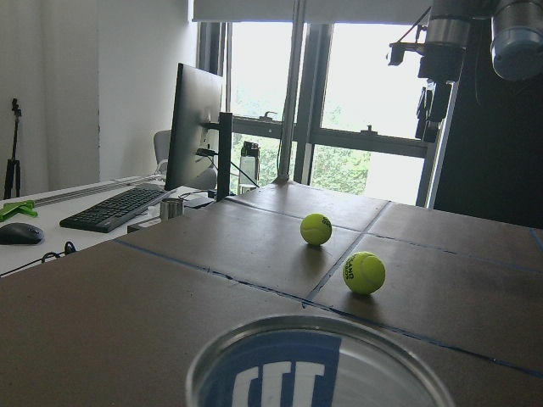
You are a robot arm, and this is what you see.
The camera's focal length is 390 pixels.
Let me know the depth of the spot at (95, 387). 38.8 cm
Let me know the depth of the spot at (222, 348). 46.8 cm
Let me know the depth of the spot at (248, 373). 43.0 cm
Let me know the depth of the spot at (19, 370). 39.8 cm
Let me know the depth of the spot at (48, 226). 105.5 cm
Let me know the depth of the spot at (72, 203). 127.5 cm
